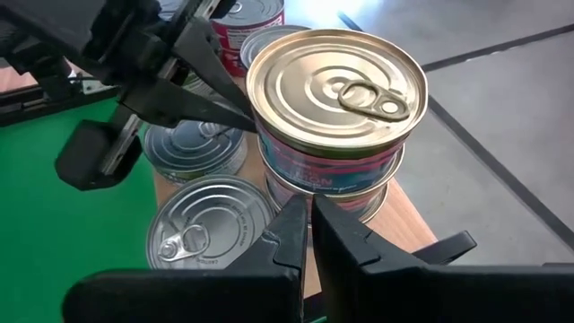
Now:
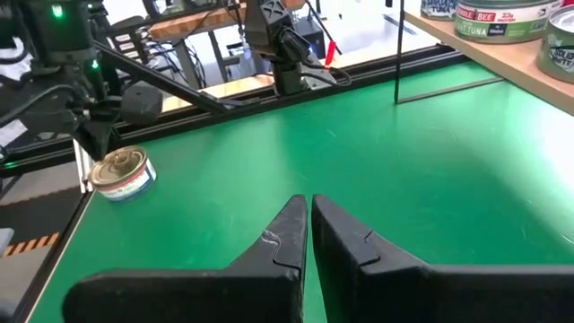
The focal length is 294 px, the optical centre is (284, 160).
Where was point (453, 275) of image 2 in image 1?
on the gripper
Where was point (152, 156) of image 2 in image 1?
out of view
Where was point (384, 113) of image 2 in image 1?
hidden
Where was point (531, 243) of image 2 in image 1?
hidden
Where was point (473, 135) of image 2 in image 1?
hidden
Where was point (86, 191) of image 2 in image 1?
out of view
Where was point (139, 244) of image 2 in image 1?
out of view
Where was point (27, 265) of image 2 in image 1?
out of view
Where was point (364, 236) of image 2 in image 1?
on the gripper
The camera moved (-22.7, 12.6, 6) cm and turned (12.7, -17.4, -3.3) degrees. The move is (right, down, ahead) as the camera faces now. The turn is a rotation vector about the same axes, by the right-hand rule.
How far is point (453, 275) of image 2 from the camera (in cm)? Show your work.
In image 1: it moves with the camera, so can't triangulate
Depth ≈ 3.6 cm
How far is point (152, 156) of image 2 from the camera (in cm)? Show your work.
In image 1: out of view, so can't triangulate
Depth ≈ 52.4 cm
